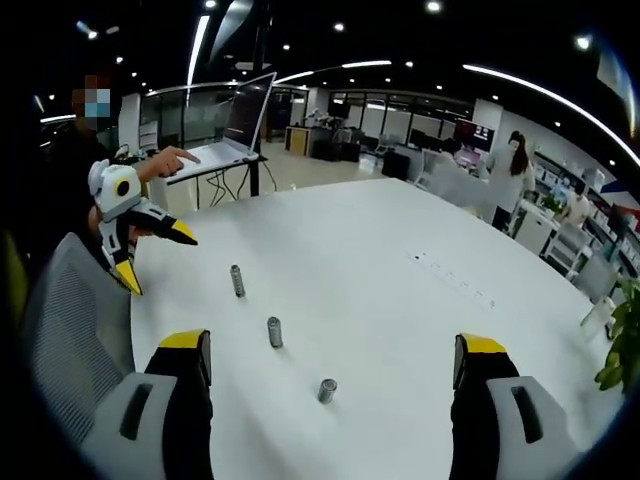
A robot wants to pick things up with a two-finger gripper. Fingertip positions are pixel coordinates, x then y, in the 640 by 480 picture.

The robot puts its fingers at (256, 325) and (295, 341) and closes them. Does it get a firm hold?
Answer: Yes

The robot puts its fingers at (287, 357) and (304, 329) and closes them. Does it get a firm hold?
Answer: No

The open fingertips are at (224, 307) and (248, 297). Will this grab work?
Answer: No

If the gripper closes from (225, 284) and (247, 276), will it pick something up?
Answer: Yes

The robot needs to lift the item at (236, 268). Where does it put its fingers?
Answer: [[228, 281], [248, 284]]

